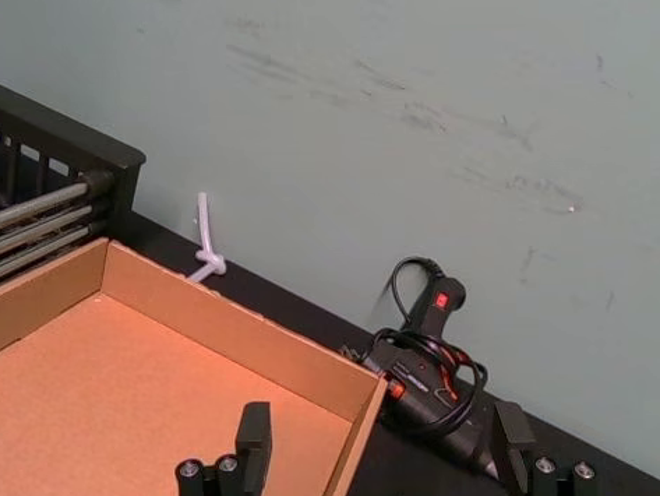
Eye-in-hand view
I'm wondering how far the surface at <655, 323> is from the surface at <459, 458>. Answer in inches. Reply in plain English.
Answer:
The Euclidean distance from the surface at <459, 458> to the surface at <655, 323> measures 6.6 inches.
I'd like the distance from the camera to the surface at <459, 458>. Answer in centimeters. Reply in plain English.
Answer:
The camera is separated from the surface at <459, 458> by 32.6 centimeters.
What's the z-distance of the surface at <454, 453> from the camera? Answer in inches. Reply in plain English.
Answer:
From the viewpoint of this photo, the surface at <454, 453> is 12.9 inches away.
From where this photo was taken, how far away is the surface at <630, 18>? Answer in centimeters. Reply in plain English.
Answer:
Looking through the camera, the surface at <630, 18> is about 30.9 centimeters away.
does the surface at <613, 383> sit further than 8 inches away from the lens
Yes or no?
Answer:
yes
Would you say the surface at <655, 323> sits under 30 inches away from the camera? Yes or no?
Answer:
yes
